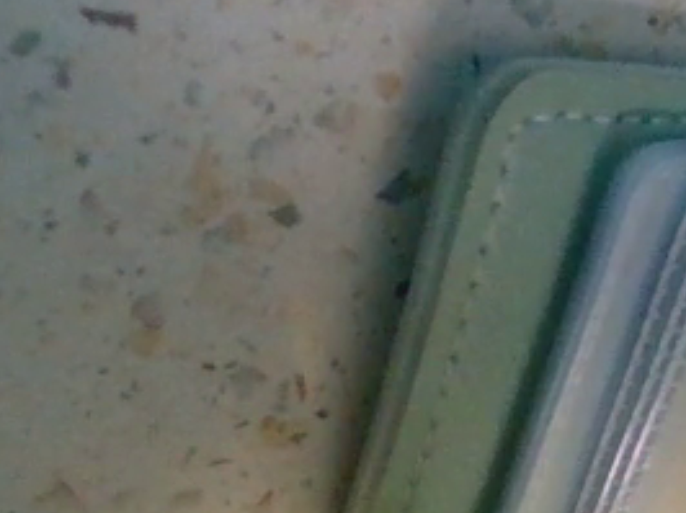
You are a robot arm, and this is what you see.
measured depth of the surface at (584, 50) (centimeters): 7.5
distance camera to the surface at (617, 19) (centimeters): 7.5
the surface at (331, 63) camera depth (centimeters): 6.5
